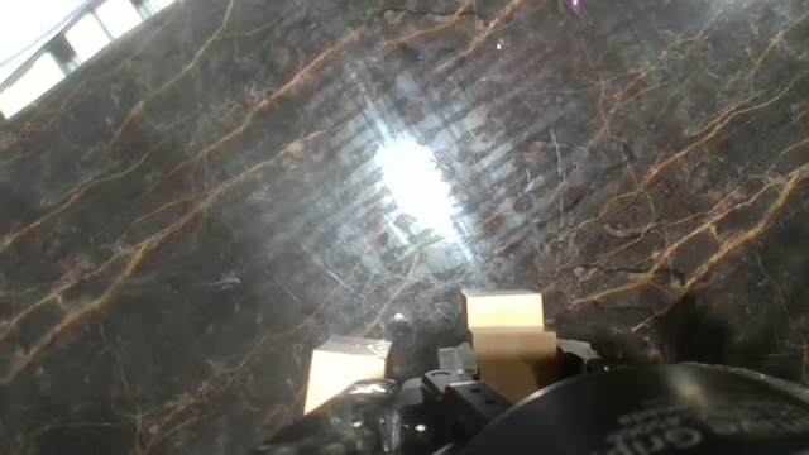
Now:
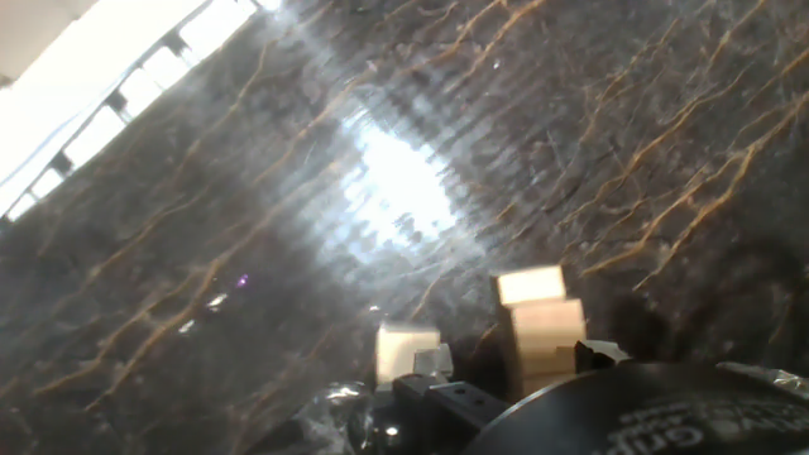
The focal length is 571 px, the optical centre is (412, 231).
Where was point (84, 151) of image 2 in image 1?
[15, 101]
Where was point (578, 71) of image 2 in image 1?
[595, 62]
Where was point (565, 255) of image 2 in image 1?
[555, 280]
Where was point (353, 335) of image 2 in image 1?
[292, 347]
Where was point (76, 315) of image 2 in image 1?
out of view
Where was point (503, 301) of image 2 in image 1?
[471, 326]
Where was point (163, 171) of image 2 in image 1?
[99, 132]
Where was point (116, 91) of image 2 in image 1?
[61, 36]
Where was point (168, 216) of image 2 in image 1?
[98, 185]
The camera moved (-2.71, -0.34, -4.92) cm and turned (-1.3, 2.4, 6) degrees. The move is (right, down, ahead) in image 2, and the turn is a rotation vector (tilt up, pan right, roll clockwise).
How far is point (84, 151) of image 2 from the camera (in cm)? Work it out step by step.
Same point in image 1: (15, 101)
Lens distortion: small
Corrected for the turn = (15, 101) rotated by (1.3, -2.4, -6) degrees = (-36, 128)
Parallax in x = -36 - 84 = -120 px
Pixels from centre = -36 - 412 = -448 px
Depth = (focal length × move right - pixels from centre × move ahead) / parallax = (571 × (-2.71) - (-448) × (-4.92)) / (-120) = (-1547.41 - 2204.16) / (-120) = -3751.57 / (-120) = 31.3 cm
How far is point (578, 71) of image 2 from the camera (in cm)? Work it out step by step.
Same point in image 1: (595, 62)
Lens distortion: small
Corrected for the turn = (595, 62) rotated by (1.3, -2.4, -6) degrees = (551, 33)
Parallax in y = 33 - 71 = -38 px
Pixels from centre = 33 - 231 = -198 px
Depth = (focal length × move down - pixels from centre × move ahead) / parallax = (571 × (-0.34) - (-198) × (-4.92)) / (-38) = (-194.14 - 974.16) / (-38) = -1168.3 / (-38) = 30.7 cm
